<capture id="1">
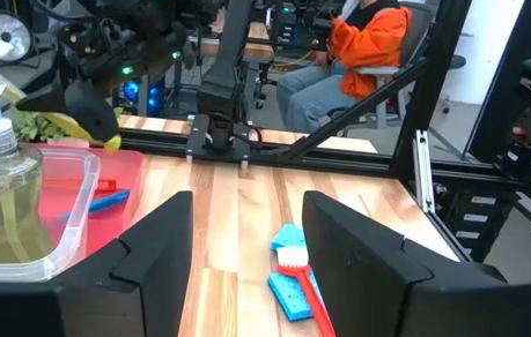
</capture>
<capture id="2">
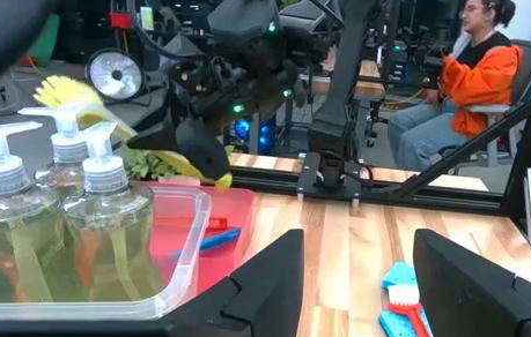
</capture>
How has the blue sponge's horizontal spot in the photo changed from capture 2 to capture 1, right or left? Left.
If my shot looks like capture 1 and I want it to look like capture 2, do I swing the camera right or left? Left.
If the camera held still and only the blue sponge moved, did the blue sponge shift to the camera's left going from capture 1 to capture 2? No.
